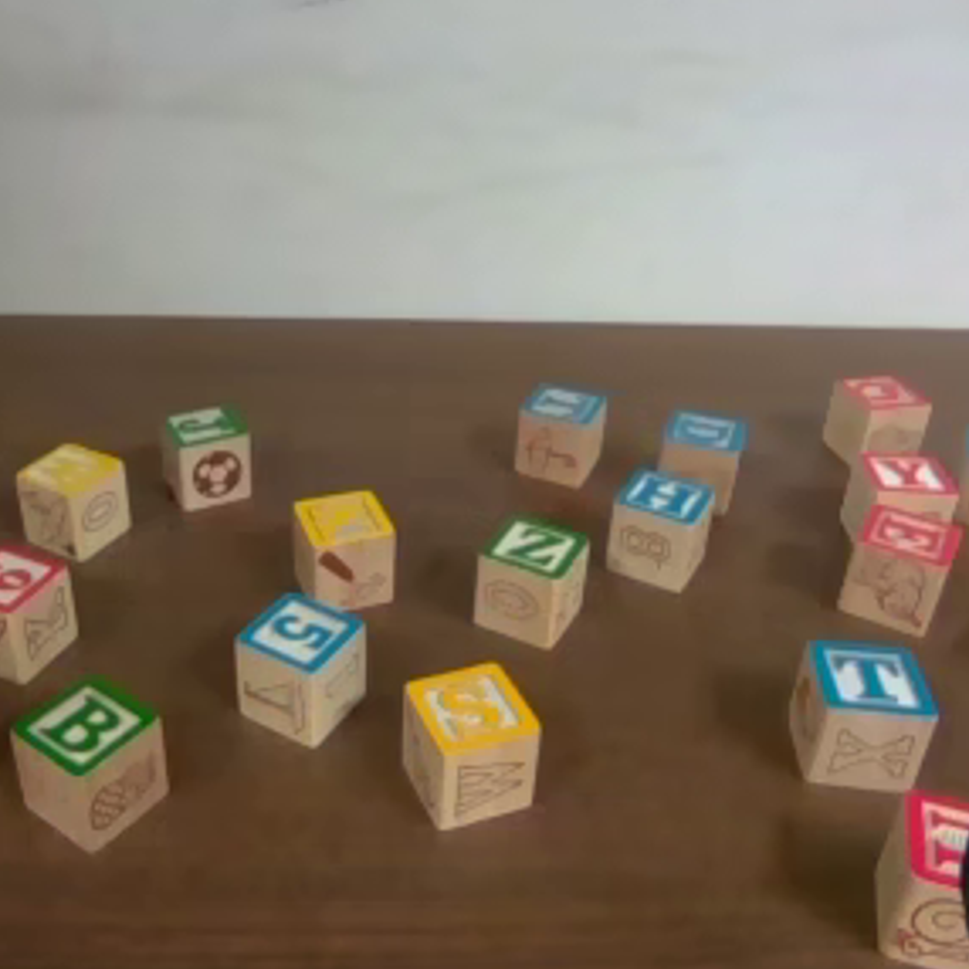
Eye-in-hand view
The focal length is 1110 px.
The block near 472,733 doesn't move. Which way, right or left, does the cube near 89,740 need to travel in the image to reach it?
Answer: right
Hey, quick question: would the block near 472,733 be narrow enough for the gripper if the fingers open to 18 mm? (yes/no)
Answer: no
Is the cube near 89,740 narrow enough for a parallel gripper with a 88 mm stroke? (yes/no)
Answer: yes
